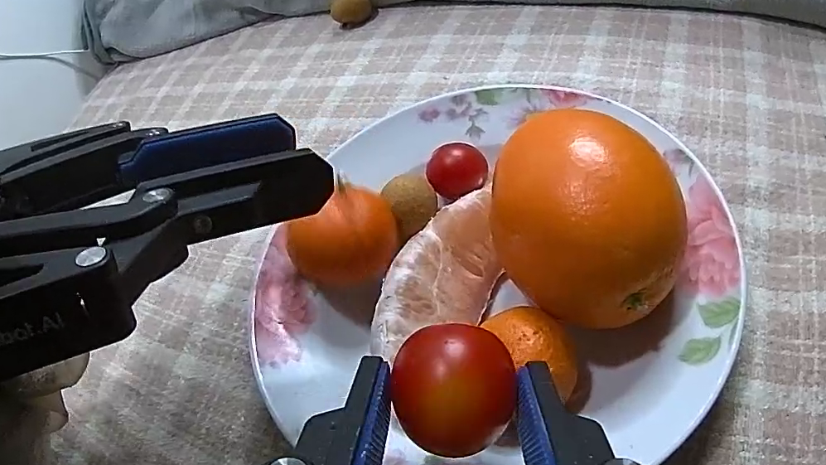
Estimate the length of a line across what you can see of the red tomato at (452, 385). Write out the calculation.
Real span ≈ 3.2 cm
Edges: (452, 323), (452, 457)
Span in the image = 457 - 323 = 134 px
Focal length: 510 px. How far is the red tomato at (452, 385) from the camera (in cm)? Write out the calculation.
Distance = focal length × real span / span in the image = 510 × 3.2 / 134 = 12.2 cm
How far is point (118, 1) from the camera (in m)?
0.414
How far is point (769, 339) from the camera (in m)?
0.161
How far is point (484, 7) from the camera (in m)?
0.321
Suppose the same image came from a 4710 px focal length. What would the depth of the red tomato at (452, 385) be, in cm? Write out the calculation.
Distance = focal length × real span / span in the image = 4710 × 3.2 / 134 = 112.5 cm
